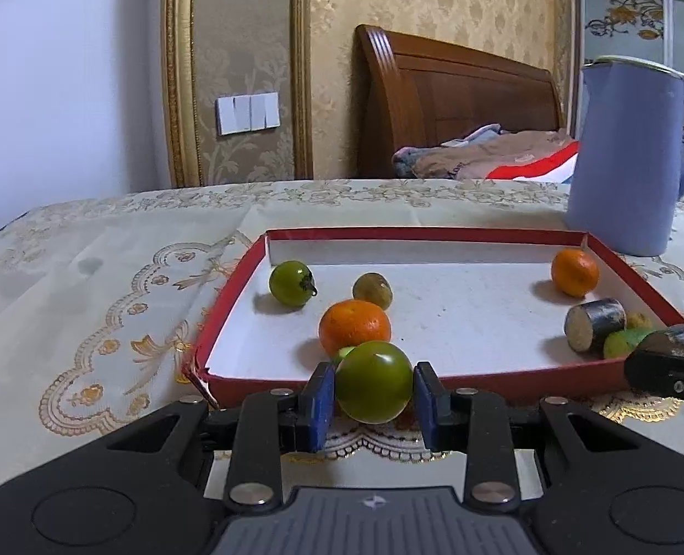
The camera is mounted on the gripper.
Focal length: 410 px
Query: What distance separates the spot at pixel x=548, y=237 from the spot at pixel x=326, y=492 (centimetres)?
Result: Close to 36.9cm.
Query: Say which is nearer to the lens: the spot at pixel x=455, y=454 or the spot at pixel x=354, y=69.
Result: the spot at pixel x=455, y=454
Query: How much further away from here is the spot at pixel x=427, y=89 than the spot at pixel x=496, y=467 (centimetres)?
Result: By about 123.9cm.
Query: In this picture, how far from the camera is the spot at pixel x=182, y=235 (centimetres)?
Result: Maybe 46.1cm.
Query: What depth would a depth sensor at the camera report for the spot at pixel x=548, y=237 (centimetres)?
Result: About 36.1cm from the camera.
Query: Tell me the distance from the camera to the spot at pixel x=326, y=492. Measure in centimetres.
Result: 6.2cm.
